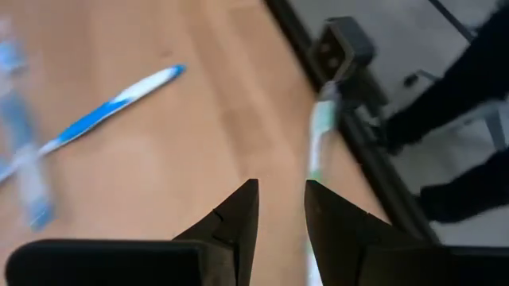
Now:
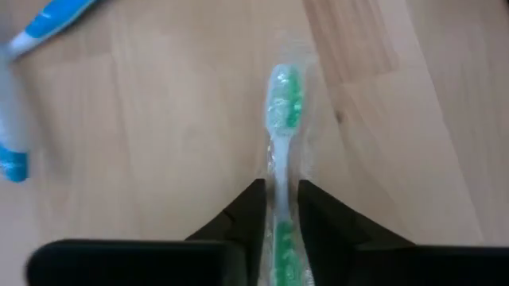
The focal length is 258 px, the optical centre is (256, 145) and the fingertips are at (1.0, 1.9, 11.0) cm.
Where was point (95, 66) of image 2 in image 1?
[97, 156]
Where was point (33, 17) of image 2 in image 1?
[64, 129]
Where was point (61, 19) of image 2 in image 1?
[80, 131]
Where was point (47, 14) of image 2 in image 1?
[73, 127]
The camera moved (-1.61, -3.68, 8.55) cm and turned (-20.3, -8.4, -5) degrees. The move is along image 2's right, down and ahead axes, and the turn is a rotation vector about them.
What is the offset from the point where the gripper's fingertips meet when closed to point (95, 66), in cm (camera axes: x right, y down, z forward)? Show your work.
Match in image 1: (97, 156)
Lens distortion: small
Without the rotation = (97, 156) rotated by (20.3, 8.4, 5) degrees = (142, 52)
Disparity in x = 142 - 95 = 47 px
Pixels from centre = 142 - 256 = -114 px
Depth = (focal length · move right - pixels from centre · move ahead) / disparity = (258 · (-1.61) - (-114) · 8.55) / 47 = (-415.38 - (-974.7)) / 47 = 559.32 / 47 = 11.9 cm
Right of the camera = (x - centre x) · depth / focal length = (95 - 256) · 11.9 / 258 = -7.4 cm
Down from the camera = (y - centre y) · depth / focal length = (66 - 145) · 11.9 / 258 = -3.6 cm
Offset = (right, down, depth) - fingertips = (-7.4, -3.6, 11.9) - (1.0, 1.9, 11.0) = (-8.4, -5.5, 0.9) cm
Would the fingertips close on that exact spot? no
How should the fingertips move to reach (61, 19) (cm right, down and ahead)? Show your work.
Match in image 1: (80, 131)
Lens distortion: small
Without the rotation = (80, 131) rotated by (20.3, 8.4, 5) degrees = (124, 24)
Disparity in x = 124 - 61 = 63 px
Pixels from centre = 124 - 256 = -132 px
Depth = (focal length · move right - pixels from centre · move ahead) / disparity = (258 · (-1.61) - (-132) · 8.55) / 63 = (-415.38 - (-1128.6)) / 63 = 713.22 / 63 = 11.3 cm
Right of the camera ≈ -8.7 cm
Down from the camera ≈ -5.6 cm
Offset = (right, down, depth) - fingertips = (-8.7, -5.6, 11.3) - (1.0, 1.9, 11.0) = (-9.7, -7.5, 0.3) cm
Would the fingertips close on that exact spot? no
